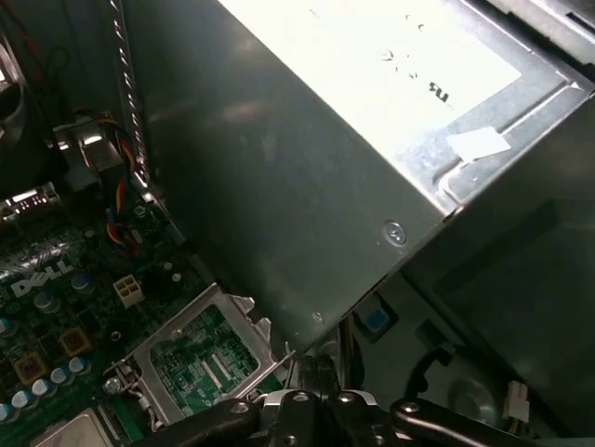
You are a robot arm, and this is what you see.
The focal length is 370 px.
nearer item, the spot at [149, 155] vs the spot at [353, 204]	the spot at [353, 204]
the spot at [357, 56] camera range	8.9 centimeters
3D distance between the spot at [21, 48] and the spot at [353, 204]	11.4 centimeters
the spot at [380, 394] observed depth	19.8 centimeters
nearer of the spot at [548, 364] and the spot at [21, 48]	the spot at [21, 48]
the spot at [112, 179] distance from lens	19.6 centimeters
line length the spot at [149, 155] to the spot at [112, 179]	2.3 centimeters
